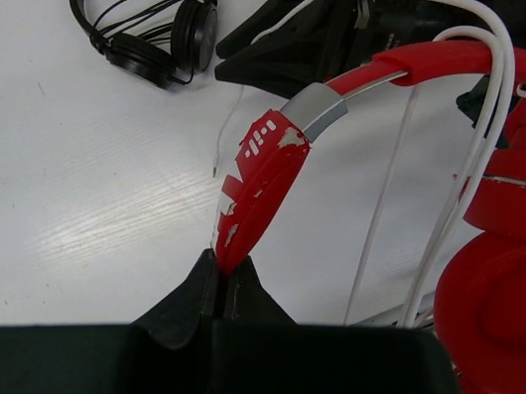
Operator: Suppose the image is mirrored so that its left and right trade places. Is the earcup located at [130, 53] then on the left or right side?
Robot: right
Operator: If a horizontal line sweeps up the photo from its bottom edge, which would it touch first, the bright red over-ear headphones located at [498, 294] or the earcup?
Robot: the bright red over-ear headphones
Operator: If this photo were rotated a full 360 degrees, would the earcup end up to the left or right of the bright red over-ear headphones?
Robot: left
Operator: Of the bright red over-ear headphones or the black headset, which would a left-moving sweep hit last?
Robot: the black headset
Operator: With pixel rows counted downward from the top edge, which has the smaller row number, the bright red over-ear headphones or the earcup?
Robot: the earcup
